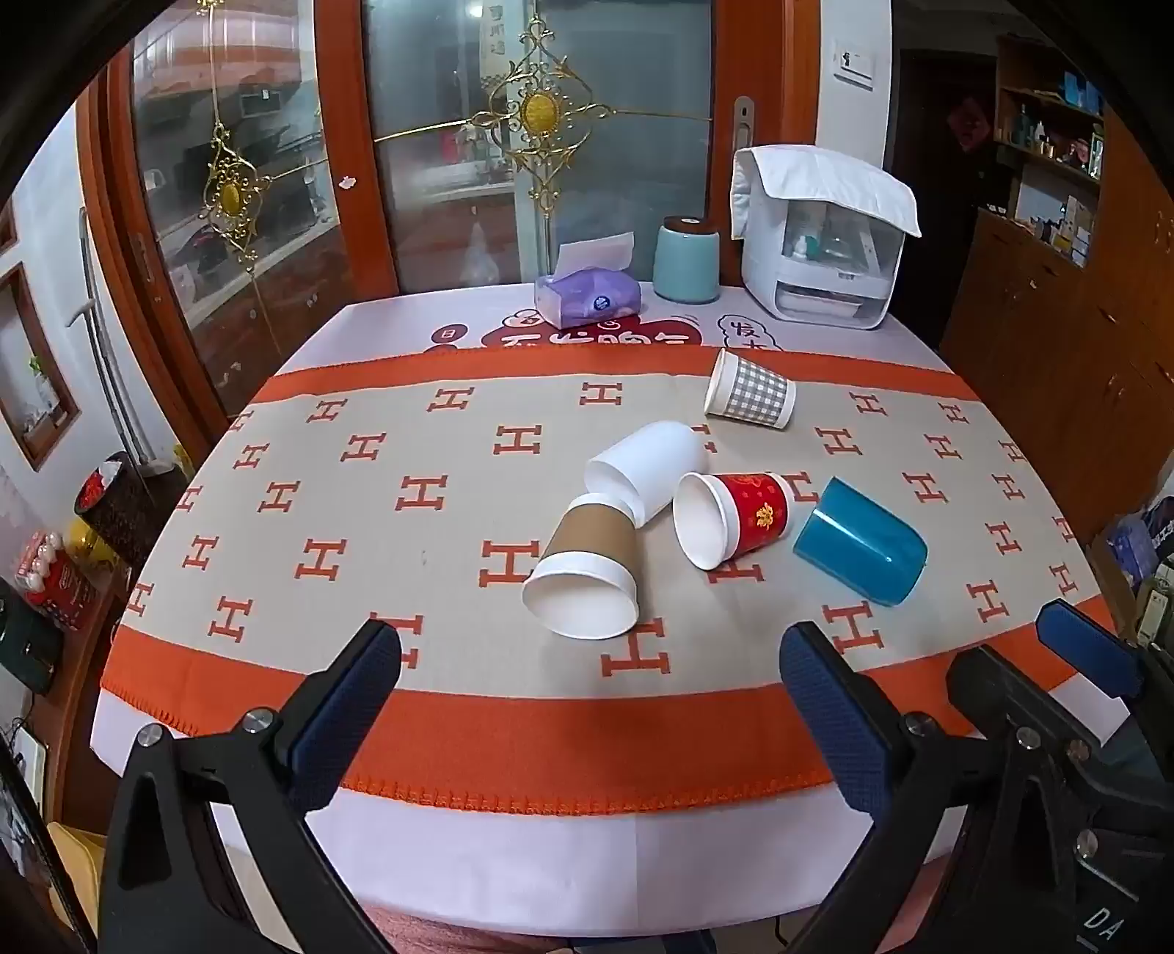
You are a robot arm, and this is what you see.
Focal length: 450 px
Prompt: In the camera view, does sliding the blue plastic cup located at x=850, y=538 away from the white plastic cup located at x=642, y=468 mean moving it right or left?
Response: right

Prompt: Would nudging the brown-sleeved paper cup located at x=588, y=601 leftward in the camera's view give it more room from the blue plastic cup located at x=850, y=538?
Response: yes

